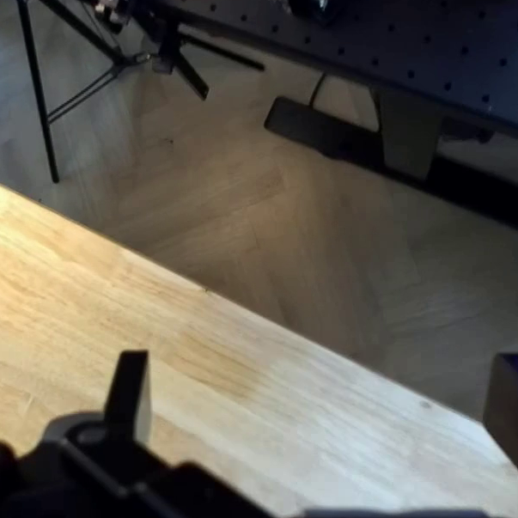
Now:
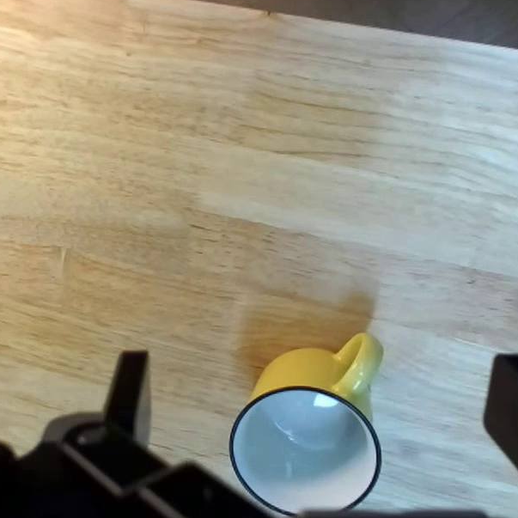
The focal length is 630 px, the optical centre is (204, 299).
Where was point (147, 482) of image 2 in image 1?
on the gripper
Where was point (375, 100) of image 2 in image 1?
[259, 364]
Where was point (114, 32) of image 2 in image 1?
[108, 269]
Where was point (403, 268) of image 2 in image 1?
[254, 481]
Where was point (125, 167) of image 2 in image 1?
[90, 355]
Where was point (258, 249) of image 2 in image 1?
[162, 437]
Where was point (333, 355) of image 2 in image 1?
out of view
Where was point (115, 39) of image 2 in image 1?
[108, 274]
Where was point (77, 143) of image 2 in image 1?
[64, 329]
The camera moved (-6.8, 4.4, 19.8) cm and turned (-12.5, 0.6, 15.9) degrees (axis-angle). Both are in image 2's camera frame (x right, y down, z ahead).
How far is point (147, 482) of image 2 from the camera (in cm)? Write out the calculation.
In image 1: it moves with the camera, so can't triangulate
Depth by eye ~ 9.5 cm
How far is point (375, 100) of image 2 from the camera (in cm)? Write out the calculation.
In image 1: (259, 364)
Lens distortion: small
With the camera's turn undone = (259, 364) rotated by (12.5, -0.6, -15.9) degrees = (249, 211)
Shift in x = 249 - 375 = -126 px
Pixels from centre = 249 - 204 = 45 px
Depth = (focal length * move right - pixels from centre * move ahead) / shift = (630 * (-6.8) - 45 * 19.8) / (-126) = (-4284 - 891) / (-126) = -5175 / (-126) = 41.1 cm
